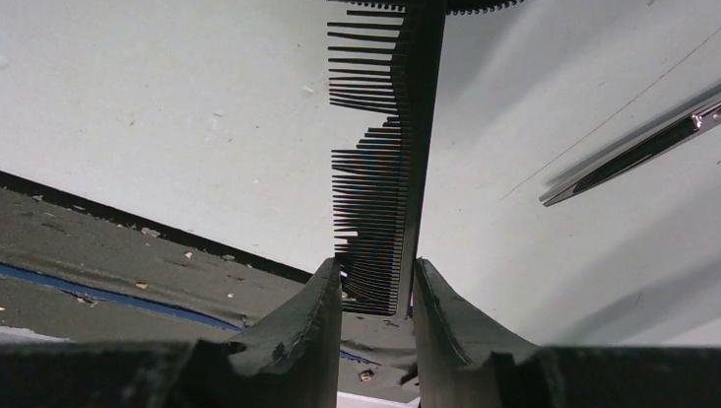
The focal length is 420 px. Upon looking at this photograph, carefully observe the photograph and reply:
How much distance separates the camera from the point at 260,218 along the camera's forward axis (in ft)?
0.635

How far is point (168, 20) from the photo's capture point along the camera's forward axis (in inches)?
5.11

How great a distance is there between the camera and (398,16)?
101 mm

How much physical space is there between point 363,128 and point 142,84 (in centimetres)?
7.6

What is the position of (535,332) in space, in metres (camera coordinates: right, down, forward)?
(0.123, 0.091, 0.289)

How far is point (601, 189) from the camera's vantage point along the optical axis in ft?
0.619

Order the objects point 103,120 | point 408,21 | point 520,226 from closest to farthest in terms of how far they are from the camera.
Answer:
point 408,21 < point 103,120 < point 520,226

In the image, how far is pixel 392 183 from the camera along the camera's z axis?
0.125 m

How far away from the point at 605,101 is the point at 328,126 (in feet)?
0.341

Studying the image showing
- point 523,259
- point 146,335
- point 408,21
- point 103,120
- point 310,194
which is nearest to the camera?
point 408,21

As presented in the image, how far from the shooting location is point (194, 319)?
0.813ft

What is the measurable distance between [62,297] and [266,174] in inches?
5.59

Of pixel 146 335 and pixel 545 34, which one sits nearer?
pixel 545 34

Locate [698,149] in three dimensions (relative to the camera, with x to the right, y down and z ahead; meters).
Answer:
(0.144, -0.023, 0.173)

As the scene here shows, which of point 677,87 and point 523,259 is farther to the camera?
point 523,259

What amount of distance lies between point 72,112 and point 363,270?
11.5 centimetres

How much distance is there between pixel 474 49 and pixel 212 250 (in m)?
0.149

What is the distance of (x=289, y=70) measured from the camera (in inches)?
5.62

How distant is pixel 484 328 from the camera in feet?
0.272

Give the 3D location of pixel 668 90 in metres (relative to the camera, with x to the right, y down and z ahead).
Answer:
(0.114, -0.042, 0.151)

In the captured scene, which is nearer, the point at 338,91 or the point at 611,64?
the point at 338,91

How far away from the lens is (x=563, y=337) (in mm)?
298

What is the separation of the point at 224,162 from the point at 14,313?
0.168 meters
